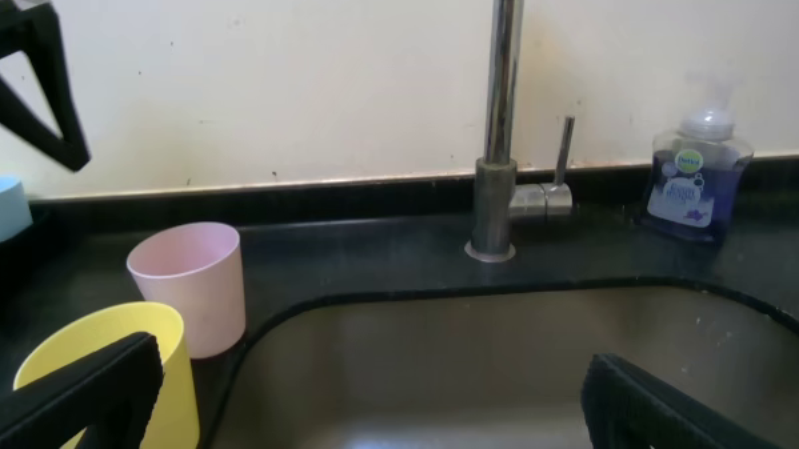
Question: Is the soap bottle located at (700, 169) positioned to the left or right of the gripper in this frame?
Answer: Going by the photo, right.

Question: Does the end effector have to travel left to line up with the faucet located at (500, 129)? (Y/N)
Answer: N

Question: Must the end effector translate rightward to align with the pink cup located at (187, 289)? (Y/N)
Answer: N

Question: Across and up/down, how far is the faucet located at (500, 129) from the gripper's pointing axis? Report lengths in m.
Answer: It's 0.106m right and 0.039m down.

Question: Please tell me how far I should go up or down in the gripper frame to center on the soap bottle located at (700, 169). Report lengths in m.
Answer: The gripper should go 0.080m down.

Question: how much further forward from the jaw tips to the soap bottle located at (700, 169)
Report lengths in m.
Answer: Estimated 0.314m.

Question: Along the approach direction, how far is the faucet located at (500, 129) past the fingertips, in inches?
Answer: 11.8in in the pointing direction.

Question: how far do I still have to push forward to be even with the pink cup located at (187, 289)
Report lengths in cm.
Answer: 16.0cm or so.

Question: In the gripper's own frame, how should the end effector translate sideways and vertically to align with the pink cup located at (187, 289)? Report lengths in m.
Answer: You'd move 0.126m left and 0.106m down.

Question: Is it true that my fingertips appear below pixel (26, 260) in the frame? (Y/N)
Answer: Y.

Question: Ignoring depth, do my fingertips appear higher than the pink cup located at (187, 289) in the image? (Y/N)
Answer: N.

